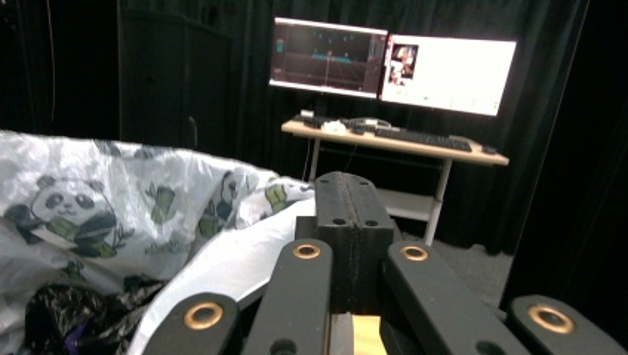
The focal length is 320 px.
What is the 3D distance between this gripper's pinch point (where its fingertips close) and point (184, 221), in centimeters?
18.3

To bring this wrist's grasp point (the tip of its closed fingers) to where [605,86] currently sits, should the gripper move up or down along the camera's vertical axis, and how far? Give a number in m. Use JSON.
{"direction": "up", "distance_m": 0.282}

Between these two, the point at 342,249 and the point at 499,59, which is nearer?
the point at 342,249

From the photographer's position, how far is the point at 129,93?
1428mm

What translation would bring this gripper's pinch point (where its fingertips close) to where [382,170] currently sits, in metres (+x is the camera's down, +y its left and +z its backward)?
(-0.047, -0.416, -1.858)

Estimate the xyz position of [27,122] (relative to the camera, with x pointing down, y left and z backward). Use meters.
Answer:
(-0.211, 1.085, -1.212)

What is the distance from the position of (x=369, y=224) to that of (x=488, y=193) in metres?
2.165

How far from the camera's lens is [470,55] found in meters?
1.526

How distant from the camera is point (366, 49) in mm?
1679

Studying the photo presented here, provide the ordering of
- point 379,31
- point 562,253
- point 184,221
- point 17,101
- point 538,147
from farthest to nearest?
1. point 538,147
2. point 379,31
3. point 17,101
4. point 562,253
5. point 184,221

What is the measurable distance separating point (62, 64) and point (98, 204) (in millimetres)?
1366

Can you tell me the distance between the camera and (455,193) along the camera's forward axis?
6.554ft

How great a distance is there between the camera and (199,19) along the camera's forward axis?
1988mm

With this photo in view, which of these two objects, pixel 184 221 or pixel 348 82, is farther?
pixel 348 82

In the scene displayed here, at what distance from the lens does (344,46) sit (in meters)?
1.686

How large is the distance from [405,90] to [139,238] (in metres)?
1.645

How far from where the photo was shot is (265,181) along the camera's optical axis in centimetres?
24.3

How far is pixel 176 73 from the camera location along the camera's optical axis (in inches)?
56.47

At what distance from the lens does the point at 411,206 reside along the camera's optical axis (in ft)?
6.108

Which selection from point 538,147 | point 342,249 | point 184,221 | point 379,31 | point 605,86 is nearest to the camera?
point 342,249

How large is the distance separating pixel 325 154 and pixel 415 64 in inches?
27.38

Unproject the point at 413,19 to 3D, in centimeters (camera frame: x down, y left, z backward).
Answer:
(-88.9, -56.7, -180.5)

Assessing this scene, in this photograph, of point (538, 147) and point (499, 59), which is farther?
point (538, 147)

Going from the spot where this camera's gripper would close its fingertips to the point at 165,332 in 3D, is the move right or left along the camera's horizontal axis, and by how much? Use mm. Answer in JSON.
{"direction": "left", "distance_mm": 32}

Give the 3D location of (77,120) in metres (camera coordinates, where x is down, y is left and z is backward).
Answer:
(-0.233, 0.964, -1.307)

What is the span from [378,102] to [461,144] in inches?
24.16

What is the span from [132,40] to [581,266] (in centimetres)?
192.5
